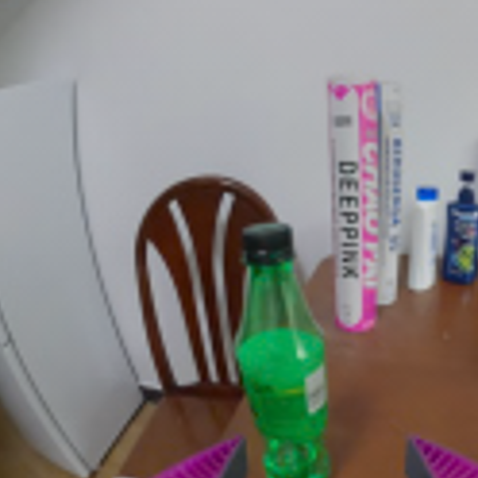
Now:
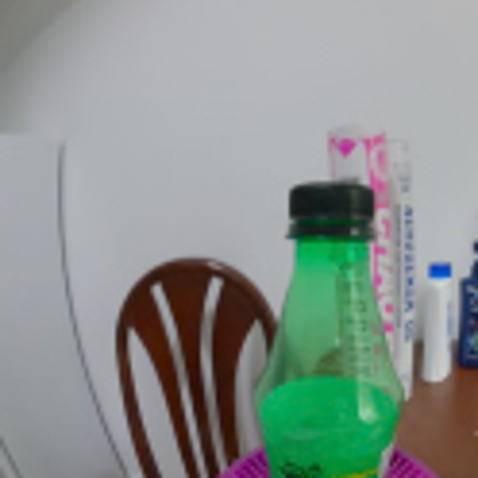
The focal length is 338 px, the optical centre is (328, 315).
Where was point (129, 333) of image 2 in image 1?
[147, 247]
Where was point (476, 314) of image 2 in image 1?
[459, 234]
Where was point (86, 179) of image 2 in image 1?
[101, 111]
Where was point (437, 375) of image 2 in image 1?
[421, 285]
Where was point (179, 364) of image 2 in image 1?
[193, 271]
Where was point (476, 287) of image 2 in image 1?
[460, 211]
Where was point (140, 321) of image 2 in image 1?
[158, 235]
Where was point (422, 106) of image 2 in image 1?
[424, 45]
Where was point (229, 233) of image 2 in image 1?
[239, 153]
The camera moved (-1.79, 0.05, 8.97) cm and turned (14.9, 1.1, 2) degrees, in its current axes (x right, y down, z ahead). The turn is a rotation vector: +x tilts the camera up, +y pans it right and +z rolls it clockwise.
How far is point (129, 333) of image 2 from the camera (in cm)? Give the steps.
Same point in image 1: (147, 247)
Lens distortion: too large to triangulate
Depth by eye ≈ 70.1 cm
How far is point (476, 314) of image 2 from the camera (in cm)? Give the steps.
Same point in image 1: (459, 234)
Lens distortion: too large to triangulate
Depth by eye ≈ 58.3 cm
